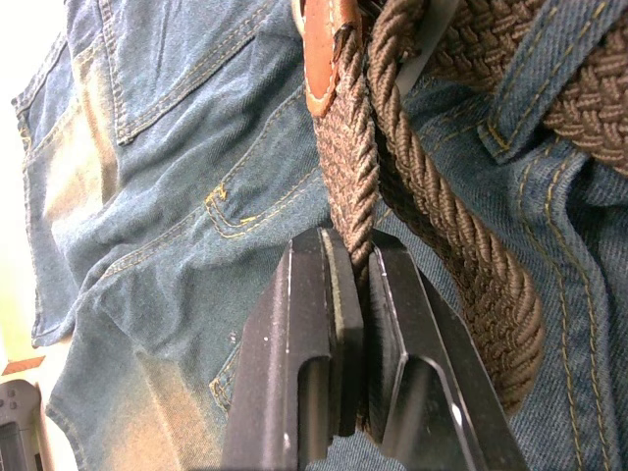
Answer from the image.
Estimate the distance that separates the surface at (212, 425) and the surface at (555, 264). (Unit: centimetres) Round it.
20cm.
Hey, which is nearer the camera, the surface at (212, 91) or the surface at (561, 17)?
The surface at (561, 17).
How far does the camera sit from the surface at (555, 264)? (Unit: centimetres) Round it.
11cm.
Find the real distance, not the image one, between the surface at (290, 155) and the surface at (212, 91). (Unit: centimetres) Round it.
7cm.
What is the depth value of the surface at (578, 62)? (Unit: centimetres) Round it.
8cm.
